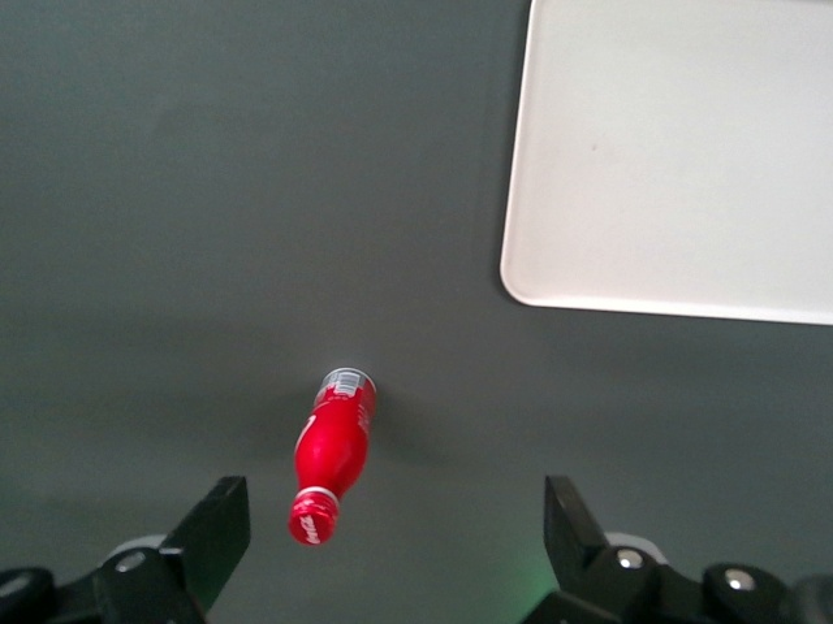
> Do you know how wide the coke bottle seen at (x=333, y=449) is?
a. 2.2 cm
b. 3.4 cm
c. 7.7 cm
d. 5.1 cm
d
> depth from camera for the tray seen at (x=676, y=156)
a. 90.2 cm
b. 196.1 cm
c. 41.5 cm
c
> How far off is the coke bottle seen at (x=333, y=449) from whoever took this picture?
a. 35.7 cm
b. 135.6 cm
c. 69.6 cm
a
